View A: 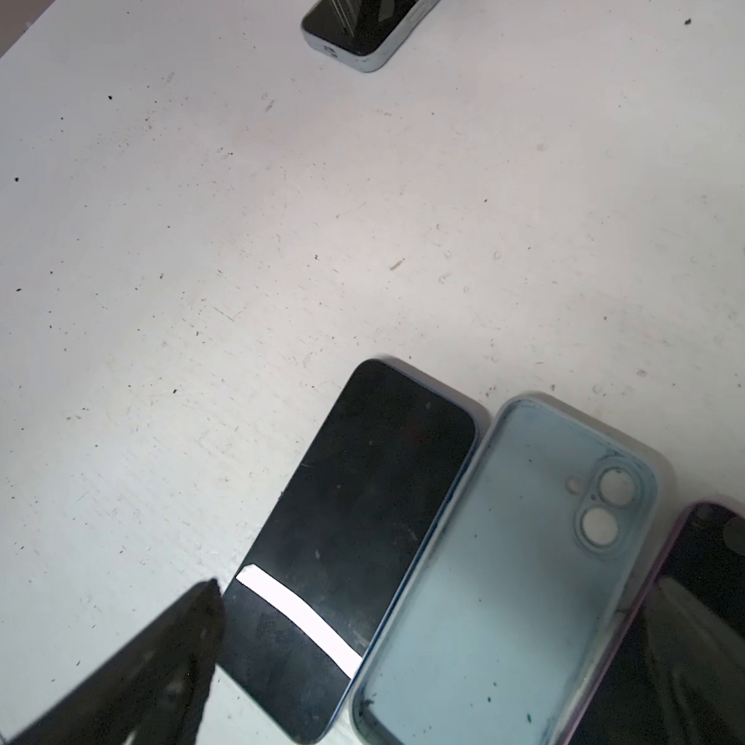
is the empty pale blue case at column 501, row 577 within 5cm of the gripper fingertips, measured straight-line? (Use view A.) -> no
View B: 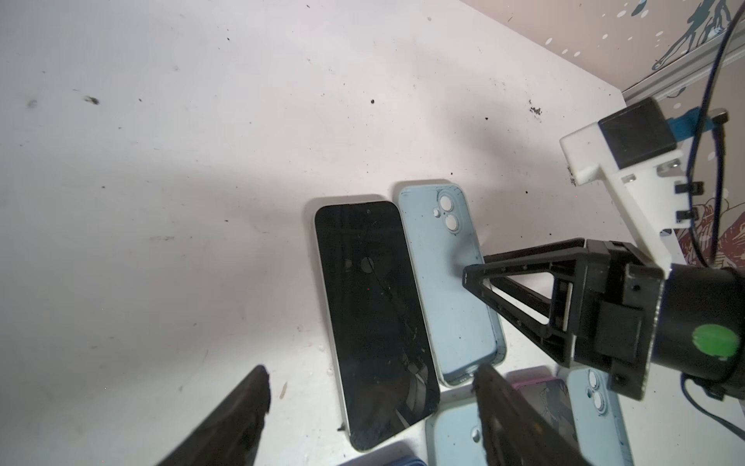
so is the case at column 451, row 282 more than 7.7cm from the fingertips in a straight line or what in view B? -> yes
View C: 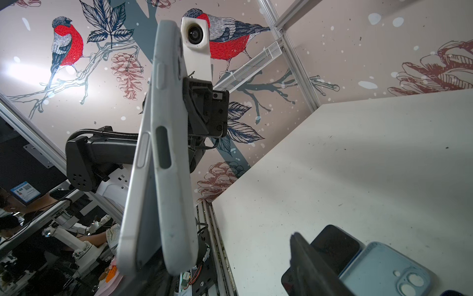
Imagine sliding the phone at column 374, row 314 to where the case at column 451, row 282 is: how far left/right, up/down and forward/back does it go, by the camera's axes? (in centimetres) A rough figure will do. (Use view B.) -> 7cm to the right; 1cm up; 4cm forward
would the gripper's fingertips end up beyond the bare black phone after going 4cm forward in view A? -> no
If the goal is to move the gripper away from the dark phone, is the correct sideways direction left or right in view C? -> left
